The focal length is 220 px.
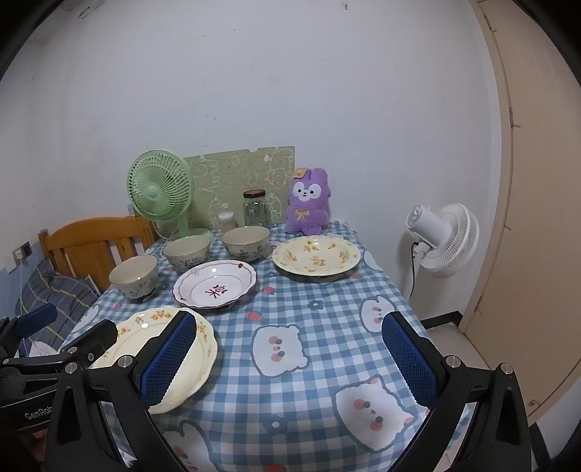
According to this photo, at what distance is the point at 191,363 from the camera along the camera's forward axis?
270 millimetres

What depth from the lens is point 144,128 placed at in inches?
24.33

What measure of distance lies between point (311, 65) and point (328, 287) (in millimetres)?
725

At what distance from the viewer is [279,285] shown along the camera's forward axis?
46.1cm

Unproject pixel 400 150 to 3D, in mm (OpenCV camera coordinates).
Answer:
(425, -376, 713)

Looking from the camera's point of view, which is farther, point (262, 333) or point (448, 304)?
point (448, 304)

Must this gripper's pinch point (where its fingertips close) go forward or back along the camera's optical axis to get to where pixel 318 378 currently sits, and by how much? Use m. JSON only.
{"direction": "forward", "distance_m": 0.129}

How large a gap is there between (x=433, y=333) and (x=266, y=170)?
1309 millimetres

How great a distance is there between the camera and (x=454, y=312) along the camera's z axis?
112.2cm

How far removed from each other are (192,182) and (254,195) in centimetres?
19.9

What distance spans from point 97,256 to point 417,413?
1.241 m

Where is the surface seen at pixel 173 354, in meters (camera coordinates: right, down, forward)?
(-0.052, 0.047, 0.083)

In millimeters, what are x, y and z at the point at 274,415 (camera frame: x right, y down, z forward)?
(-17, 195, 210)

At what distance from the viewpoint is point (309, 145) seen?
2.303ft

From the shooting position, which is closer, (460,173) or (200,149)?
(200,149)

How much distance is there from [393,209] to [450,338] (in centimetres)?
94.5

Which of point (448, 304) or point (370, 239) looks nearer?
point (370, 239)

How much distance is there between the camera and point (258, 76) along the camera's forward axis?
58.6 centimetres

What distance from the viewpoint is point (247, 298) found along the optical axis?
425 mm

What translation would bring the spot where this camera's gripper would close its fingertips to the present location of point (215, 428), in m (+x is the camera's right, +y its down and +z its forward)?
(-0.087, 0.173, 0.059)

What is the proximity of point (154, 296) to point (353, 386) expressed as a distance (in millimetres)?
439

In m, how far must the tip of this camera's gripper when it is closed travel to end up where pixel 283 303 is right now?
0.288

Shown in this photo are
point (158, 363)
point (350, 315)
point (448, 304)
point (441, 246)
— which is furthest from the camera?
point (448, 304)

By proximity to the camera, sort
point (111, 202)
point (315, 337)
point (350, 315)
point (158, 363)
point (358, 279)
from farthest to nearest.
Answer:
point (111, 202)
point (358, 279)
point (350, 315)
point (315, 337)
point (158, 363)

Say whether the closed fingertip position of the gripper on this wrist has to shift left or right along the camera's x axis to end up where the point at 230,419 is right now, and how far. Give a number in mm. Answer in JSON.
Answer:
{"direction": "left", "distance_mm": 70}

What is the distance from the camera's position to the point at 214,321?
0.368 m

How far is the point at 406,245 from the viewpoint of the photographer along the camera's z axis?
882 millimetres
